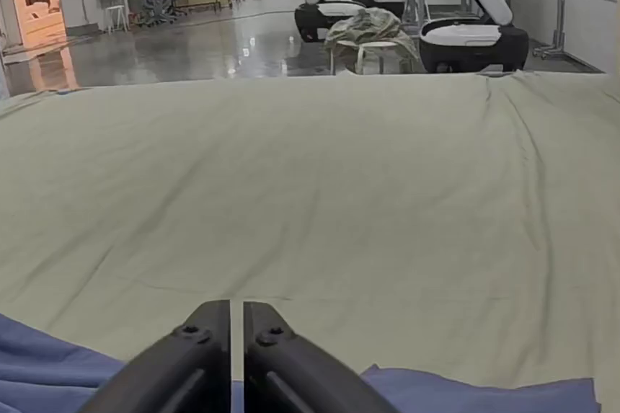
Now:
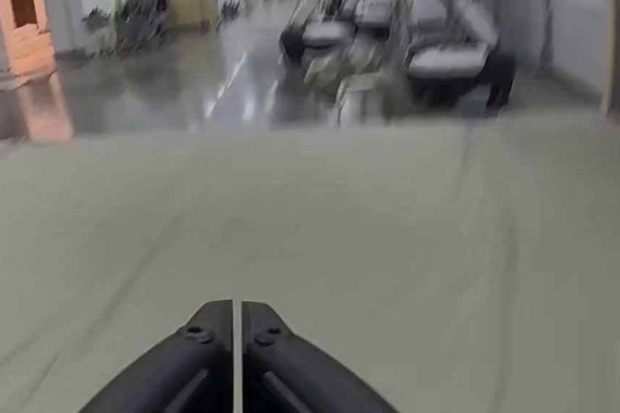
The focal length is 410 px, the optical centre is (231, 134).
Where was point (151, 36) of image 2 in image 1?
[163, 12]
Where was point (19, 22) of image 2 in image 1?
[30, 0]
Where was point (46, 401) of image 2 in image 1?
[90, 297]
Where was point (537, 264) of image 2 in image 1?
[562, 183]
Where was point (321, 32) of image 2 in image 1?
[336, 7]
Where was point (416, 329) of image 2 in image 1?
[457, 227]
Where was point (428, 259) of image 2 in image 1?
[460, 175]
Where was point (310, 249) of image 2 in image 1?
[347, 166]
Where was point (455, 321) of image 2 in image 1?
[493, 223]
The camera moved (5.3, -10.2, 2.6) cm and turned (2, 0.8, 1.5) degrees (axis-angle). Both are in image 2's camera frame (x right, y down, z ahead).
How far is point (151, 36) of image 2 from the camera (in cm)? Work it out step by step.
Match in image 1: (163, 12)
Lens distortion: small
With the camera's turn undone = (163, 12) rotated by (-2, -0.8, -1.5) degrees = (155, 29)
Disparity in y = 29 - 36 = -7 px, too small to triangulate
Estimated depth ≈ 694.2 cm
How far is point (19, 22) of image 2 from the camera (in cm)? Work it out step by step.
Match in image 1: (30, 0)
Lens distortion: too large to triangulate
Estimated depth ≈ 693.7 cm
